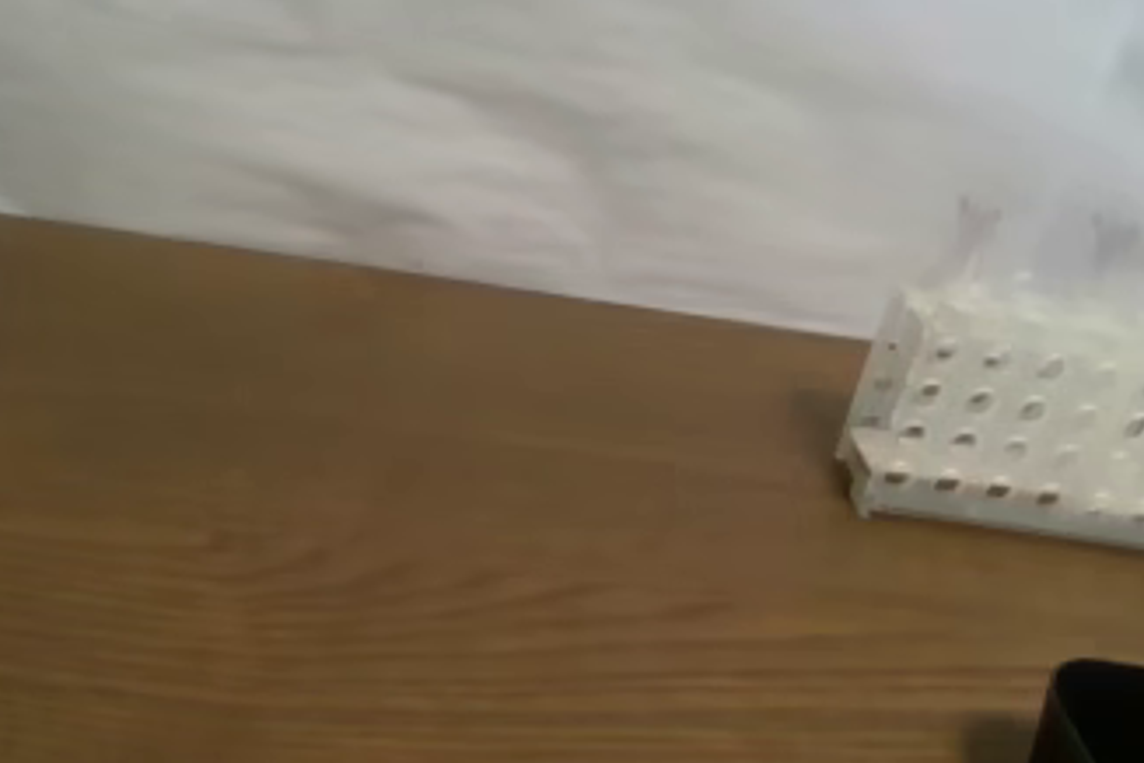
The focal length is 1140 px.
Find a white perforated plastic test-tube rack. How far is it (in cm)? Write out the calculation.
Pixel: (1054, 418)
Endpoints: (1074, 537), (1108, 308)
Span in pixels = √((1108 − 1074)² + (537 − 308)²) = 232 px
Actual span ≈ 9.7 cm
Depth = focal length × actual span / span in pixels = 1140 × 9.7 / 232 = 47.7 cm
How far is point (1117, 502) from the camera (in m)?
0.475
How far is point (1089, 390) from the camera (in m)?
0.452
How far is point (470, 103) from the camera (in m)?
0.591
